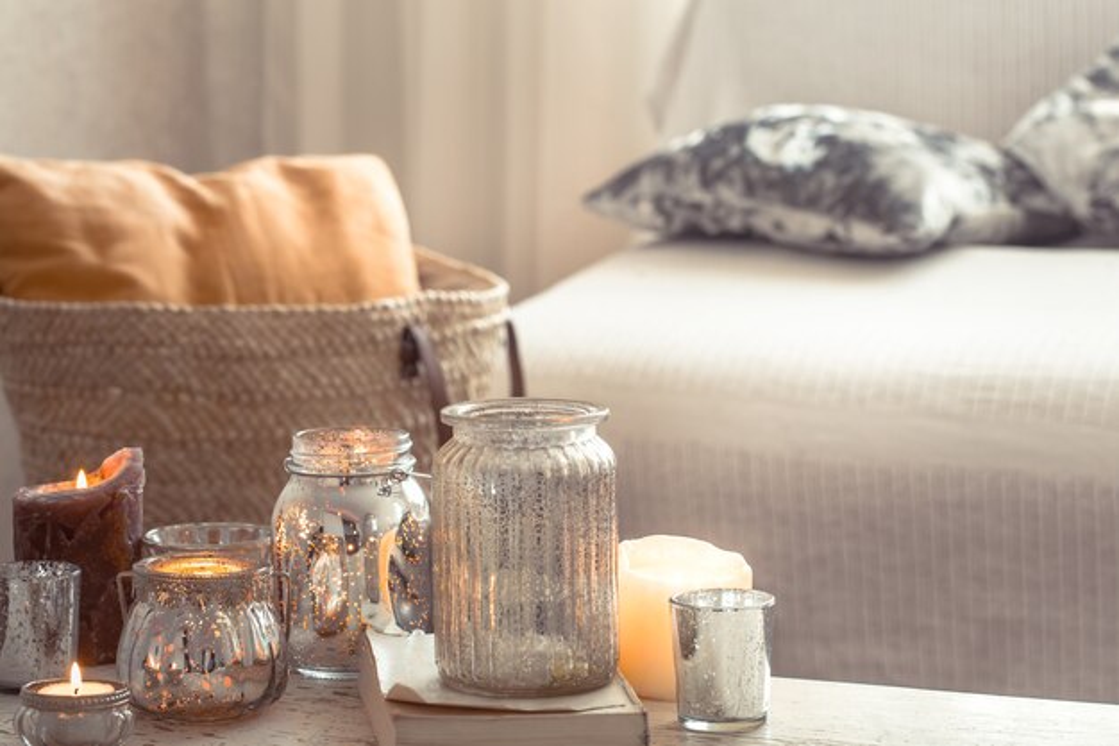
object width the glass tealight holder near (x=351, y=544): 0.11m
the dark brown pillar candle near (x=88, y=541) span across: 0.09m
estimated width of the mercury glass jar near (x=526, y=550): 0.11m
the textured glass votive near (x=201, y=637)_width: 0.11m
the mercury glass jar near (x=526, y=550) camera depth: 1.79m
